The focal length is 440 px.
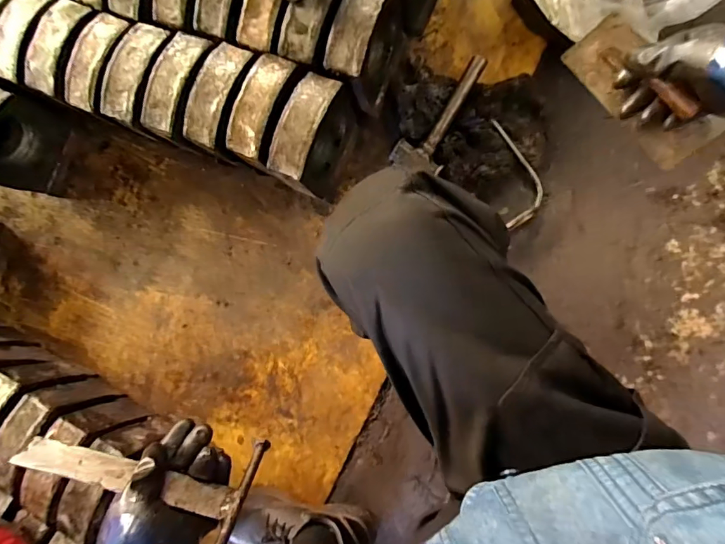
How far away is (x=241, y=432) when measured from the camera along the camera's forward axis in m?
0.830

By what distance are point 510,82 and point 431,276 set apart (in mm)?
604

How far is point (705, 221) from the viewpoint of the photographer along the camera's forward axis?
73.9cm

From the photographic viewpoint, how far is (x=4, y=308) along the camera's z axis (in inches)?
35.10

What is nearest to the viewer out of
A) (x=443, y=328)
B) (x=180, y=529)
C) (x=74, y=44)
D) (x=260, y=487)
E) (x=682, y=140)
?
(x=443, y=328)

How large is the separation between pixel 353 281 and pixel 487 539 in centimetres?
19.0

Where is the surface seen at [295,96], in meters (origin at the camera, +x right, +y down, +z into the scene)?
(-0.100, -0.258, 0.650)

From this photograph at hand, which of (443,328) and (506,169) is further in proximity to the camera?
(506,169)

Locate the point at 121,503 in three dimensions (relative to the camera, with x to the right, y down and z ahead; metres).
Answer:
(-0.228, 0.219, 0.416)

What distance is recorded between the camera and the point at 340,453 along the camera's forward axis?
0.794m

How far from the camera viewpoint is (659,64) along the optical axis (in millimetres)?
464

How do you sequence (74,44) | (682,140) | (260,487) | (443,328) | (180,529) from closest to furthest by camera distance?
1. (443,328)
2. (180,529)
3. (682,140)
4. (74,44)
5. (260,487)

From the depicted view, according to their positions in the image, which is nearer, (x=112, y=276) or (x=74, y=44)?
(x=74, y=44)

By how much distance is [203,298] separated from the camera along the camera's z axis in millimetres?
860

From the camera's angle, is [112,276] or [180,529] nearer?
[180,529]

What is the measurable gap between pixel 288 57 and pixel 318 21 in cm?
6.7

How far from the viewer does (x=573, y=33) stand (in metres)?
0.663

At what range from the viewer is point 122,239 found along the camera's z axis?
0.894 meters

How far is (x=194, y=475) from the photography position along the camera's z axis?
1.547 feet

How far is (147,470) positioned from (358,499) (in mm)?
464

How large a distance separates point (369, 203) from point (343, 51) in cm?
42.6

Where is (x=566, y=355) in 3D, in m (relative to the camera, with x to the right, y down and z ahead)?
(0.152, 0.062, 0.332)

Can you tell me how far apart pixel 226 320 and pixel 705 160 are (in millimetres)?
882
